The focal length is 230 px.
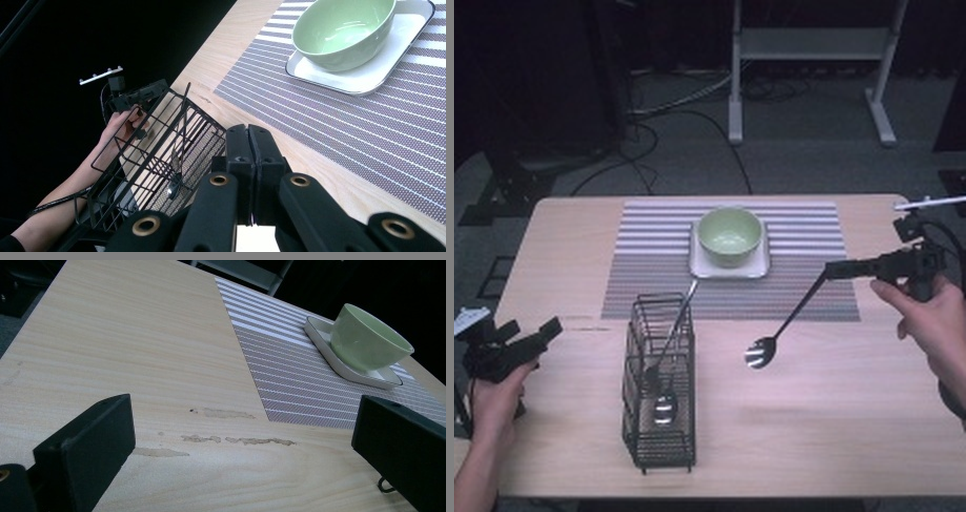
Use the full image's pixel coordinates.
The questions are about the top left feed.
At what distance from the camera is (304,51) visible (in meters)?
0.325

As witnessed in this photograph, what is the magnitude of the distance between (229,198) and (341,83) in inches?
12.09

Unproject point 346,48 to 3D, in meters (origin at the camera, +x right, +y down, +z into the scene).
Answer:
(0.142, -0.089, 0.259)

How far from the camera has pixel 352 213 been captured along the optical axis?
23.6 cm

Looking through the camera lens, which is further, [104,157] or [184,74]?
[184,74]

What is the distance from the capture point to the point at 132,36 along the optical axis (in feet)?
3.533

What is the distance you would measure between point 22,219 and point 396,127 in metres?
1.492

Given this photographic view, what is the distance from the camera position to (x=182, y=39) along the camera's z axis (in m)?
1.211

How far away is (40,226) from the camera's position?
48.1cm

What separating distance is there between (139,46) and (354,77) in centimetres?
104.8

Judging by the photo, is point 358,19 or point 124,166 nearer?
point 358,19

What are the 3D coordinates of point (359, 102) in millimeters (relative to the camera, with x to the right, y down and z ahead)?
(174, -31, 288)

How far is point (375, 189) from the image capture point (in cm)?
23.3

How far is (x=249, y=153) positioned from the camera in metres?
0.086

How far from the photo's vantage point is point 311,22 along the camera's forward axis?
335 mm

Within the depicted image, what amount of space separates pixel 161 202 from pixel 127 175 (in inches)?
7.19

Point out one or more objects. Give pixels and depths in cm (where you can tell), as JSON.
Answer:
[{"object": "bowl", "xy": [341, 29], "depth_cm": 33.6}, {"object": "basket", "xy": [158, 158]}]

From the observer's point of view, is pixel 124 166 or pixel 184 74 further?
pixel 184 74
